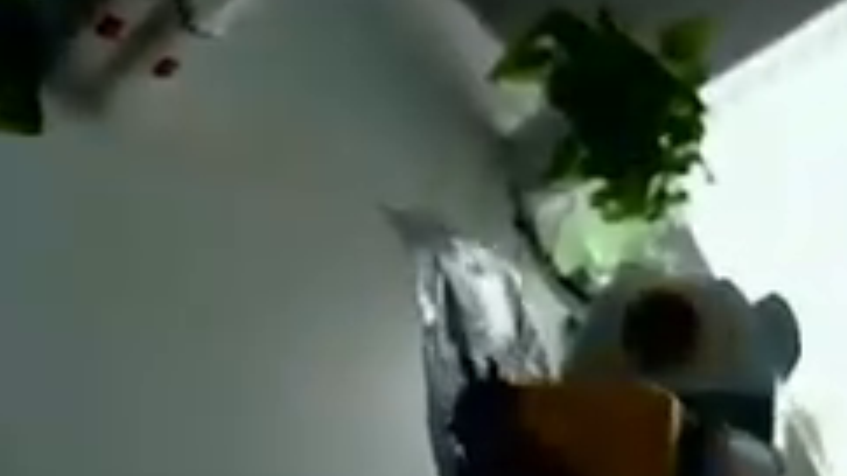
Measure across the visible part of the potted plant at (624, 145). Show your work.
True size ≈ 29.0 cm
Endpoints: (527, 142), (702, 149)
Size in the image = √((702 - 527)² + (149 - 142)²) = 175 px
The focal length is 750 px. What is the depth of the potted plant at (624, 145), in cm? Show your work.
Distance from the camera = focal length · true size / size in the image = 750 · 29.0 / 175 = 124.3 cm
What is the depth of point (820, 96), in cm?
262.6
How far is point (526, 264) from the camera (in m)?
0.982
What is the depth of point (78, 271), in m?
0.297
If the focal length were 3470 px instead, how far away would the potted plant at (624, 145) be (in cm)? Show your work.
Distance from the camera = focal length · true size / size in the image = 3470 · 29.0 / 175 = 575.0 cm
